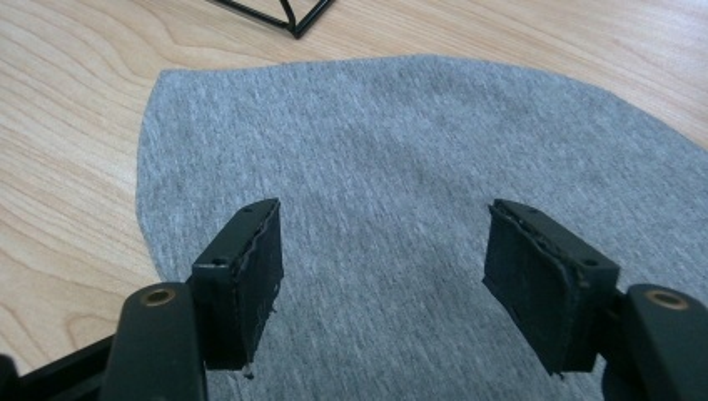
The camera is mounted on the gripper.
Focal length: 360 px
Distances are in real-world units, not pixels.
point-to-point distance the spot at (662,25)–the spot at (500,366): 19.6 centimetres
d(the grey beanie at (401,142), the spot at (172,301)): 10.5 centimetres
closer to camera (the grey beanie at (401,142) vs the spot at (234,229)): the spot at (234,229)
